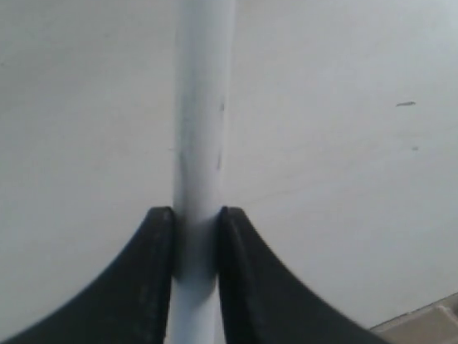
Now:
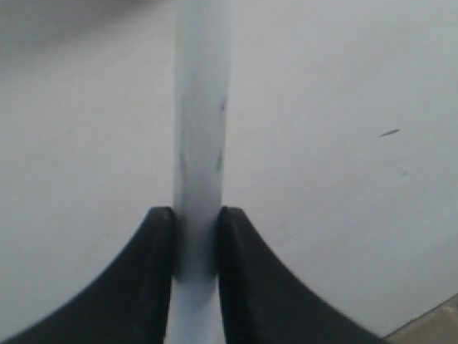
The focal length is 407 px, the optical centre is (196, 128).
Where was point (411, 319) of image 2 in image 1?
[404, 312]
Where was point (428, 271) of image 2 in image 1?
[427, 260]
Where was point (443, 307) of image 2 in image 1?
[437, 305]
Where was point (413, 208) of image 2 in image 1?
[419, 187]
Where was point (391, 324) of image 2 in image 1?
[382, 312]
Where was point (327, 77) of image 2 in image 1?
[354, 37]
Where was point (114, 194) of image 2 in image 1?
[135, 103]
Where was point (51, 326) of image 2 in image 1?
on the gripper
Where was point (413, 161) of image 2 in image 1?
[425, 138]
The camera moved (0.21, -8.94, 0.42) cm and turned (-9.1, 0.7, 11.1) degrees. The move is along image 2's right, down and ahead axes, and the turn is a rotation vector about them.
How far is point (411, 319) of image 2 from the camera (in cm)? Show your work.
In image 1: (404, 312)
Lens distortion: small
Without the rotation = (404, 312) rotated by (9.1, -0.7, -11.1) degrees = (412, 199)
Parallax in y = 199 - 319 = -120 px
Pixels from centre = 199 - 128 = 71 px
Depth = (focal length × move down - pixels from centre × move ahead) / parallax = (407 × (-8.94) - 71 × 0.42) / (-120) = (-3638.58 - 29.82) / (-120) = -3668.4 / (-120) = 30.6 cm
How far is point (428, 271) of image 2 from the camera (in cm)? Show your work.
In image 1: (427, 260)
Lens distortion: small
Without the rotation = (427, 260) rotated by (9.1, -0.7, -11.1) degrees = (428, 147)
Parallax in y = 147 - 271 = -124 px
Pixels from centre = 147 - 128 = 19 px
Depth = (focal length × move down - pixels from centre × move ahead) / parallax = (407 × (-8.94) - 19 × 0.42) / (-124) = (-3638.58 - 7.98) / (-124) = -3646.56 / (-124) = 29.4 cm
